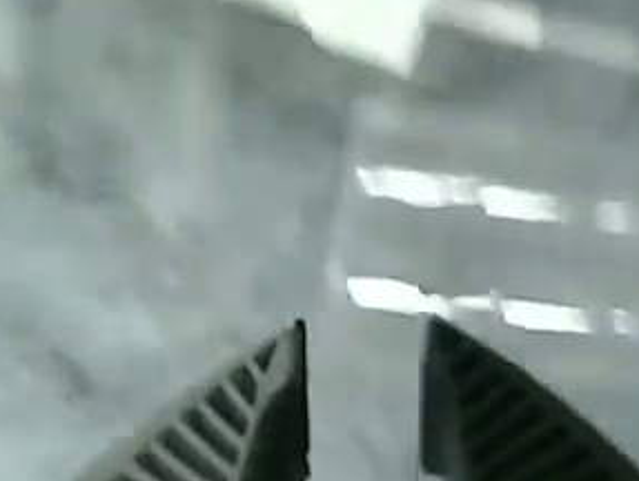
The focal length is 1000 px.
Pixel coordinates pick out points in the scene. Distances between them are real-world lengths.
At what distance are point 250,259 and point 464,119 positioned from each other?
46 millimetres

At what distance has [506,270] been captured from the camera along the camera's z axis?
0.578 feet

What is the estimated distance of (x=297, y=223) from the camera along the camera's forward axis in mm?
178

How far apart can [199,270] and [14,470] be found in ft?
0.186

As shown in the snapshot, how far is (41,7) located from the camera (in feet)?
0.564

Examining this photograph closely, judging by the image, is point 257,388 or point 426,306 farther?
point 426,306

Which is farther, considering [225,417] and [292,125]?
[292,125]

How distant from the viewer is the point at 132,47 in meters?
0.172

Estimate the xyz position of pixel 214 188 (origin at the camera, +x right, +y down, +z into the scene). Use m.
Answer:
(-0.018, -0.009, 0.178)

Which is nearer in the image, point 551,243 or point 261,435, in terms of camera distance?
point 261,435

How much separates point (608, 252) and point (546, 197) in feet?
0.050

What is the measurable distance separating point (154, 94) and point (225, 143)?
1.4cm

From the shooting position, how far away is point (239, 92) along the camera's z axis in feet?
0.565

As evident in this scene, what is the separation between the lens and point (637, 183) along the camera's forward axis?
16.9 cm

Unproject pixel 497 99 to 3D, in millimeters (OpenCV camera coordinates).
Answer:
(30, -24, 167)

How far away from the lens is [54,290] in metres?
0.187

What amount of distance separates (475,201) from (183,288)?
0.180 ft

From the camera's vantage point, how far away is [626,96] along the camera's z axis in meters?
0.165

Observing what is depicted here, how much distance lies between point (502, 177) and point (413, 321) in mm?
31

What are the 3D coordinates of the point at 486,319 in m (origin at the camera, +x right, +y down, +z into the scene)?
(0.030, 0.014, 0.180)

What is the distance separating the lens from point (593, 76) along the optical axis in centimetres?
16.4
